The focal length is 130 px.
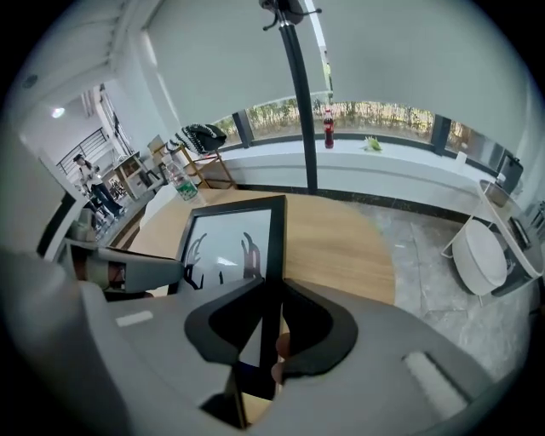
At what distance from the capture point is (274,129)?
1079 mm

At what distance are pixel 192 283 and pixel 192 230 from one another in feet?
0.222

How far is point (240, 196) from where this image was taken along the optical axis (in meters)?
0.448

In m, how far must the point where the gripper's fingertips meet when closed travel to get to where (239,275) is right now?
0.030

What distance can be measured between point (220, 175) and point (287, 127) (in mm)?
825

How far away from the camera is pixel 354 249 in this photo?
21.6cm

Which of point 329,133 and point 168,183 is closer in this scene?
point 329,133

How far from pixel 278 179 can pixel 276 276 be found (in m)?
1.005

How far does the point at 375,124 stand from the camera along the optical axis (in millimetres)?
671

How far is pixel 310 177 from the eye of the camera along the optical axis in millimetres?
563

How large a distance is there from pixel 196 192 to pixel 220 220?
360 millimetres

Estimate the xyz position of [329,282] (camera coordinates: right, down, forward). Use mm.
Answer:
(96, 114, 191)

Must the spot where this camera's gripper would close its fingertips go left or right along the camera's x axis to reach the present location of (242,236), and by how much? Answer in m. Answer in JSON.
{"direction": "left", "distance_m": 0.026}

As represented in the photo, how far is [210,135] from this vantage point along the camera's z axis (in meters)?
0.803

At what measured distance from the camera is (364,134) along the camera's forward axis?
722 millimetres

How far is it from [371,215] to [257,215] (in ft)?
3.061

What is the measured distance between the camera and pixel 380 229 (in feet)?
2.201

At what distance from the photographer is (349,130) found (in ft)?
2.585

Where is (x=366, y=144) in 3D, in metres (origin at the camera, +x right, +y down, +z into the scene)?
(0.608, -0.460, 0.657)

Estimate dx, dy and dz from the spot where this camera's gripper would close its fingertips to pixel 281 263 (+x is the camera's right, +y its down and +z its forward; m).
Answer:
(0.015, -0.009, 0.006)

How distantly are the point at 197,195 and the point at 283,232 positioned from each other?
43.2cm

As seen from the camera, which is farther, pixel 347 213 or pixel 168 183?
pixel 168 183

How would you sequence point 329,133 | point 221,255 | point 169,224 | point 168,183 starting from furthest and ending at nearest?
point 168,183
point 329,133
point 169,224
point 221,255

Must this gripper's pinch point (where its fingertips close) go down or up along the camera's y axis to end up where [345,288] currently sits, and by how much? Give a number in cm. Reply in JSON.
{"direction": "down", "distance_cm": 6.7}

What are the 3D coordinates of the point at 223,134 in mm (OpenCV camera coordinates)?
(-379, -616, 852)

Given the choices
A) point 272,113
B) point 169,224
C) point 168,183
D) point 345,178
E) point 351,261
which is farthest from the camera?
point 168,183

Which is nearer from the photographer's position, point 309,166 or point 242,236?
point 242,236
